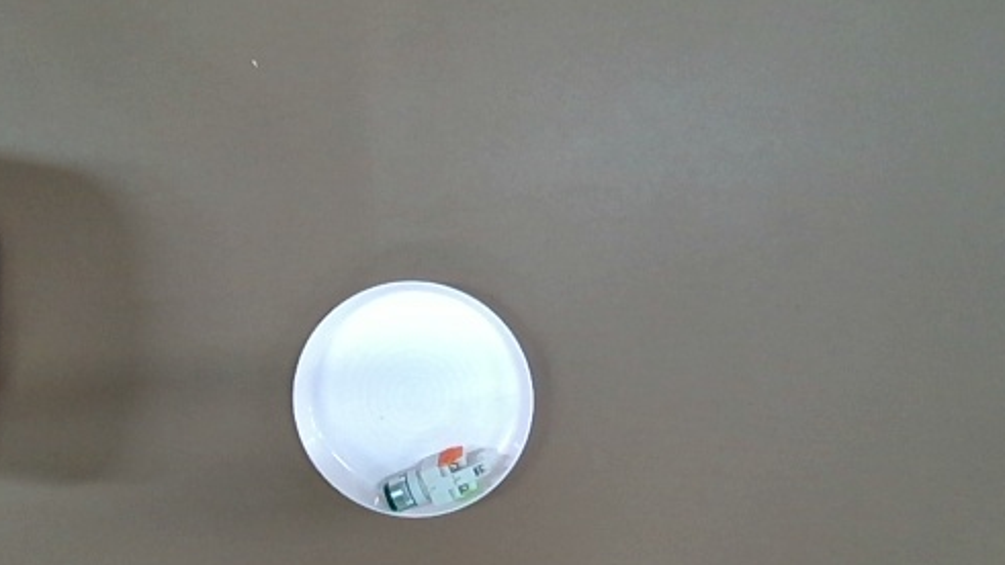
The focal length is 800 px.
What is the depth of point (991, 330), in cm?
60.1
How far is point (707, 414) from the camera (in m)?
0.619
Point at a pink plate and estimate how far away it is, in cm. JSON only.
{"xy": [414, 377], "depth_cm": 61.6}
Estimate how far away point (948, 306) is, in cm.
60.0
